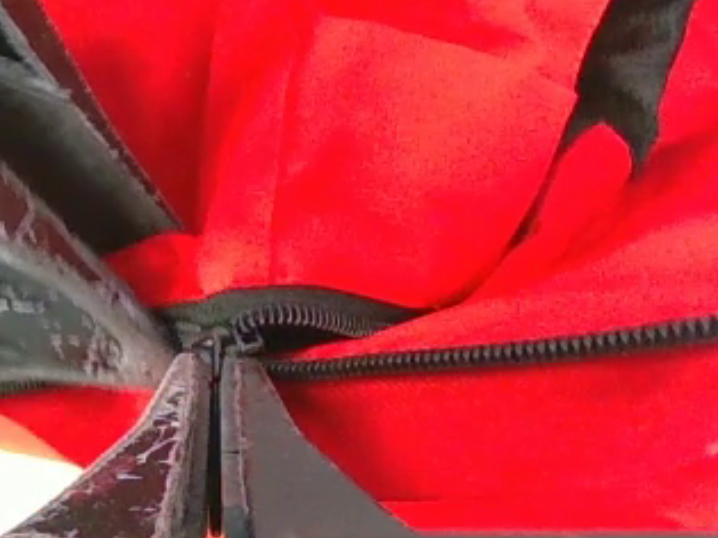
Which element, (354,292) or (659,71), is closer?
(354,292)

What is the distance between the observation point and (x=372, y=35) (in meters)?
0.170

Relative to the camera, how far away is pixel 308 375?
14.8cm

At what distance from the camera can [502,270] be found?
18.0 cm

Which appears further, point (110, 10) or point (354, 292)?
point (110, 10)

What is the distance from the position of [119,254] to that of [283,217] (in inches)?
1.33

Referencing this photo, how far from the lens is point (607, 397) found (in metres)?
0.154

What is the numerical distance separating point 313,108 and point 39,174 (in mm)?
52

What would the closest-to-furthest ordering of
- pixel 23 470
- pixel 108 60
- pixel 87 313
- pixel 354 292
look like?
1. pixel 87 313
2. pixel 354 292
3. pixel 108 60
4. pixel 23 470

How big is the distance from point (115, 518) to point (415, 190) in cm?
10.4

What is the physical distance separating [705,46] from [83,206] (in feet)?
0.489

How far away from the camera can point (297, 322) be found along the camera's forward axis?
0.154m

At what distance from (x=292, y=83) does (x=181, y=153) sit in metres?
0.045

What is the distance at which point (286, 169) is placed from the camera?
0.541 ft

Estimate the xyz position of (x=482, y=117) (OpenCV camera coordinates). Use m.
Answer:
(0.023, -0.029, 0.172)

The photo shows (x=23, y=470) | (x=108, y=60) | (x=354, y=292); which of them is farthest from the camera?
(x=23, y=470)

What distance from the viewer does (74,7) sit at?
19.8 cm

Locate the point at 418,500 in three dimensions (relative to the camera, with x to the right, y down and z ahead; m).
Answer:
(0.010, 0.040, 0.158)

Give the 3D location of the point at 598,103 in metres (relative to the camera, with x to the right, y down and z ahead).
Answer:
(0.053, -0.037, 0.208)

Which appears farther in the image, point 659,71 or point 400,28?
point 659,71

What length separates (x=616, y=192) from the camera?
7.91 inches

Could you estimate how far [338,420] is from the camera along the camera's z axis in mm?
150

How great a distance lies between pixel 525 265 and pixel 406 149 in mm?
35
